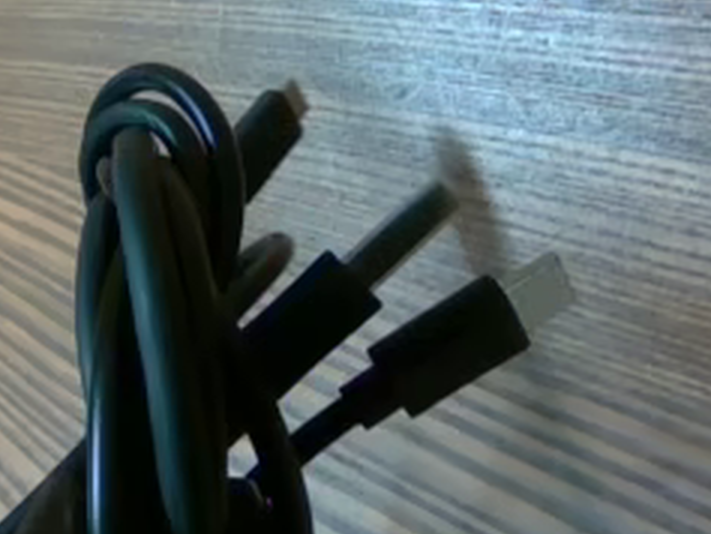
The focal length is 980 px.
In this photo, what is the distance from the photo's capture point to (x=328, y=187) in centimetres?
23.2

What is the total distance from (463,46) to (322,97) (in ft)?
0.13

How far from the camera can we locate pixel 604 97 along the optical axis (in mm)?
192

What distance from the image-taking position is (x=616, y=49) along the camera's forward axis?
19.0 cm

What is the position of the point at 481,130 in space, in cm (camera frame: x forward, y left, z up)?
(20.7, -2.5, 2.8)

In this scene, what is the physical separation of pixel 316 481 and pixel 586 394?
0.231 feet

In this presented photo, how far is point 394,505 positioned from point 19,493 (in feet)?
0.49

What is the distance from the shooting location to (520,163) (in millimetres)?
202

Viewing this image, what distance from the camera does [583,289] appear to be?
0.640ft

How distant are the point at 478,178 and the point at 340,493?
0.259 feet

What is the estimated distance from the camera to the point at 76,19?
0.971 ft

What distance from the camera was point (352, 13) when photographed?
0.23 m

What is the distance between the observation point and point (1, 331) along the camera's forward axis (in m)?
0.32

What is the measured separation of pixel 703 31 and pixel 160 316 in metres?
0.13

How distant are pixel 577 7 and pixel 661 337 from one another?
63 mm

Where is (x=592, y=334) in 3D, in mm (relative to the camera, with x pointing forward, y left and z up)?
(194, -42, -12)

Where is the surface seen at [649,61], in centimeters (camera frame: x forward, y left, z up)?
(18.6, -5.2, 3.8)

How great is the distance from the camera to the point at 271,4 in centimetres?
24.4
